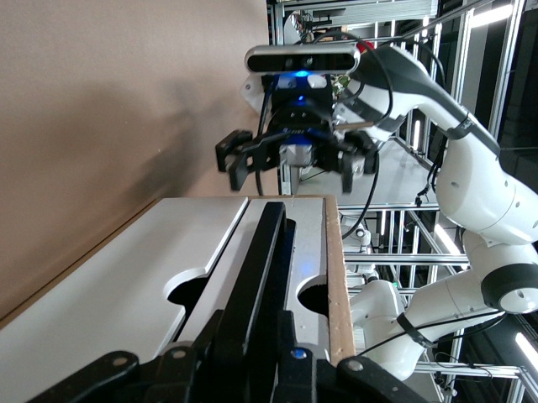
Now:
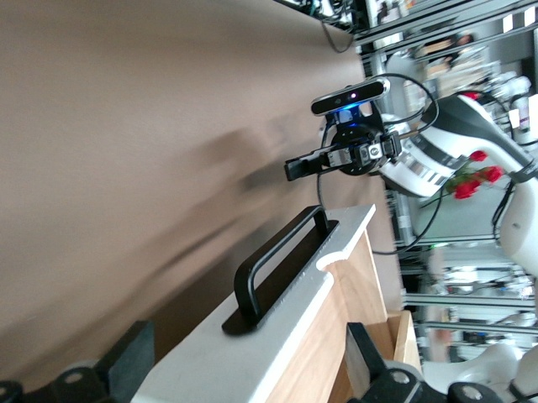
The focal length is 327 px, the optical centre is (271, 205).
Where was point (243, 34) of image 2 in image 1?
out of view
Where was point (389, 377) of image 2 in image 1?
on the gripper
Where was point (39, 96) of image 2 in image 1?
out of view
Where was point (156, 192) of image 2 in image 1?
out of view
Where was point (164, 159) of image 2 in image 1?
out of view
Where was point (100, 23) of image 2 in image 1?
out of view
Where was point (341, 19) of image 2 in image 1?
out of view
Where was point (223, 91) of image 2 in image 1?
out of view
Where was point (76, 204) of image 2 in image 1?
out of view
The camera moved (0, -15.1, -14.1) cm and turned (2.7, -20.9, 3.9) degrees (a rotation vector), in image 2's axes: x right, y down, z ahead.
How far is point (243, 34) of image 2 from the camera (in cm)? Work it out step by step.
In image 1: out of view, so can't triangulate
Estimated depth ≈ 53.3 cm
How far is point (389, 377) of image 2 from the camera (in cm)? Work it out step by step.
In image 1: it moves with the camera, so can't triangulate
Estimated depth ≈ 10.4 cm
